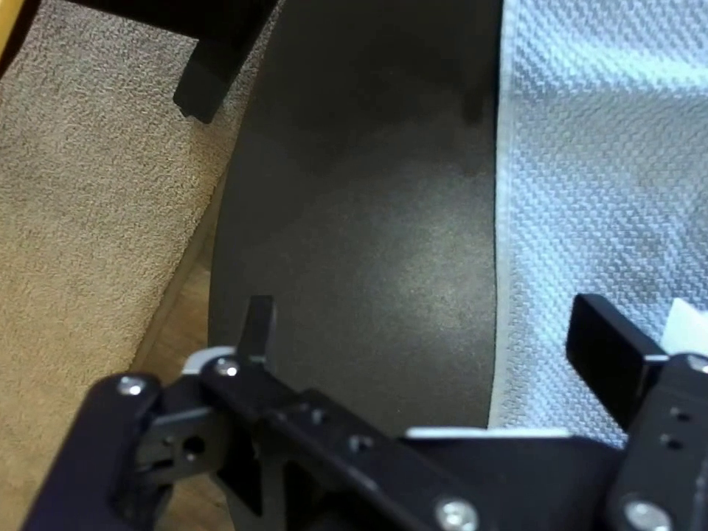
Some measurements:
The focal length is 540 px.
Query: What's the distance between the surface at (462, 422) and the surface at (436, 338), in centimeters? Reply in plain English.
Result: The distance separating the surface at (462, 422) and the surface at (436, 338) is roughly 5.5cm.
Query: Estimate depth: the surface at (82, 473). [centimeters] Reply in plain English.
Result: In camera coordinates, the surface at (82, 473) has a depth of 8.3cm.
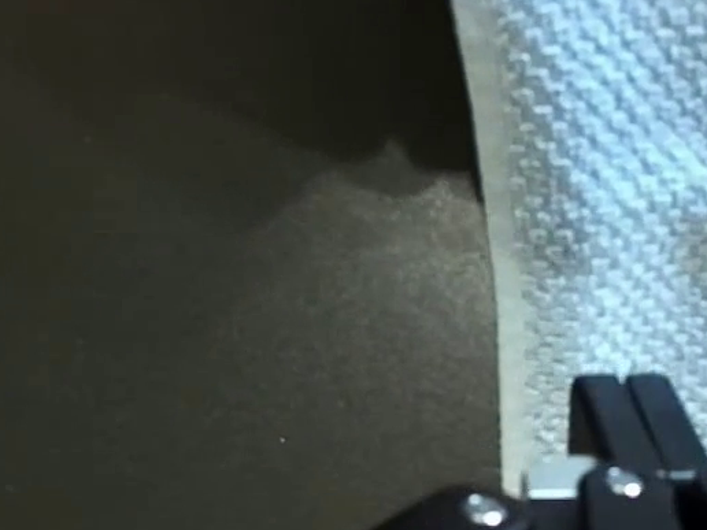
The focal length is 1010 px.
Query: What's the distance between the surface at (259, 411) and the surface at (365, 347), in centimeters? Reply in plain English.
Result: The distance separating the surface at (259, 411) and the surface at (365, 347) is roughly 3.0cm.
Query: Estimate depth: the surface at (25, 45). [centimeters] Reply in plain English.
Result: In camera coordinates, the surface at (25, 45) has a depth of 20.5cm.
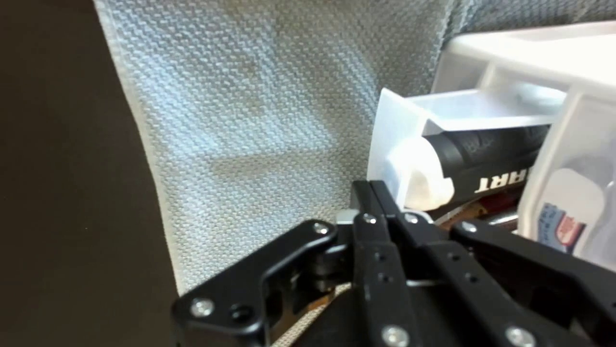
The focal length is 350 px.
Query: What's the distance between the surface at (441, 318) and the surface at (333, 302), in centimeters? Reply in plain English.
Result: The distance separating the surface at (441, 318) and the surface at (333, 302) is roughly 2.6cm.
Query: Estimate depth: the surface at (474, 80). [centimeters] Reply in plain English.
Result: In camera coordinates, the surface at (474, 80) has a depth of 20.6cm.
